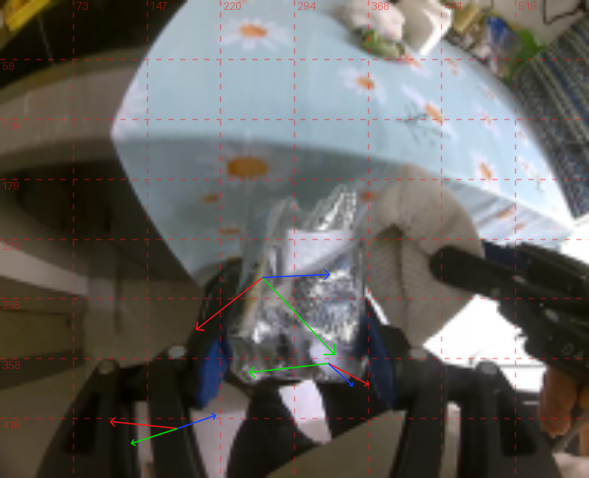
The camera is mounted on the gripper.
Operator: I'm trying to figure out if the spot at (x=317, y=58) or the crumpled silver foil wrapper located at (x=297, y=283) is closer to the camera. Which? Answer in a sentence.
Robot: Looking at the spot at (x=317, y=58) and the crumpled silver foil wrapper located at (x=297, y=283), the camera sits closer to the crumpled silver foil wrapper located at (x=297, y=283).
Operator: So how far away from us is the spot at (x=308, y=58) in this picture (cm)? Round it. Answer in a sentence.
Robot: Along the camera's viewing axis, the spot at (x=308, y=58) is 16cm out.
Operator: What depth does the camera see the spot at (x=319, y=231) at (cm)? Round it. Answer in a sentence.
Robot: The spot at (x=319, y=231) appears at a camera distance of 9cm.
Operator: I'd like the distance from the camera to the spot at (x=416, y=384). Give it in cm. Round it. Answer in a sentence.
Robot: The photo places the spot at (x=416, y=384) at a depth of 6cm.
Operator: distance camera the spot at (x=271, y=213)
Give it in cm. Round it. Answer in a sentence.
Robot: The estimated depth of the spot at (x=271, y=213) from the camera is 10cm.
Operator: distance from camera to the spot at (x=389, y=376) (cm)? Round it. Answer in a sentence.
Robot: The depth of the spot at (x=389, y=376) is 7cm.
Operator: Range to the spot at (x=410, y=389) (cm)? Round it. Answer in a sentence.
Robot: The distance from the camera to the spot at (x=410, y=389) is 6cm.
